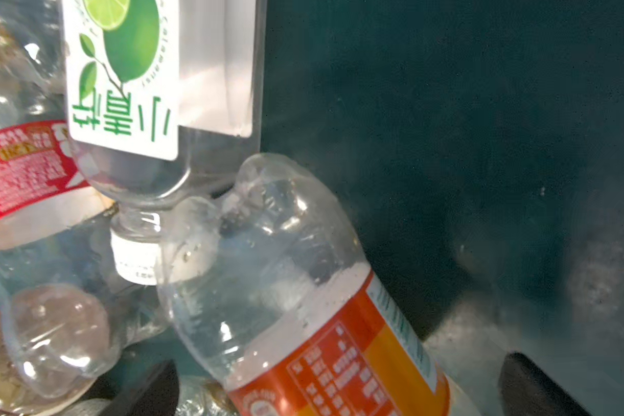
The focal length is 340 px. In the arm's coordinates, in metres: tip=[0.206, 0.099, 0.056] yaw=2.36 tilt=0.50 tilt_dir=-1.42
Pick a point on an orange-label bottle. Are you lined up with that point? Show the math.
Orange-label bottle: at (340, 391)
Where the gripper would land: (322, 376)
Gap right in the image: about 0.008 m
Gap up in the image: about 0.004 m
Image right, in the arm's axes = (cos(yaw), sin(yaw)) = (cos(2.36), sin(2.36)) = (-0.710, 0.704)
Image up, in the arm's axes = (-sin(yaw), cos(yaw)) = (-0.704, -0.710)
Move = gap right * image right + gap up * image up = 0.008 * (-0.710, 0.704) + 0.004 * (-0.704, -0.710) = (-0.008, 0.003) m
Goal = tip + move = (0.206, 0.099) + (-0.008, 0.003) = (0.198, 0.102) m
Distance to move = sqrt((-0.008)^2 + 0.003^2) = 0.009 m
Lined up (within 0.02 m)? 0.009 < 0.02, so yes
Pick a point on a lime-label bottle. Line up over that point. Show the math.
Lime-label bottle: at (124, 29)
Where the gripper would land: (322, 376)
Gap right in the image: about -0.068 m
Gap up in the image: about 0.091 m
Image right, in the arm's axes = (cos(yaw), sin(yaw)) = (cos(2.36), sin(2.36)) = (-0.710, 0.704)
Image up, in the arm's axes = (-sin(yaw), cos(yaw)) = (-0.704, -0.710)
Move = gap right * image right + gap up * image up = -0.068 * (-0.710, 0.704) + 0.091 * (-0.704, -0.710) = (-0.016, -0.112) m
Goal = tip + move = (0.206, 0.099) + (-0.016, -0.112) = (0.190, -0.013) m
Distance to move = sqrt((-0.016)^2 + (-0.112)^2) = 0.113 m
Already lined up (within 0.02 m)? 0.113 >= 0.02, so no
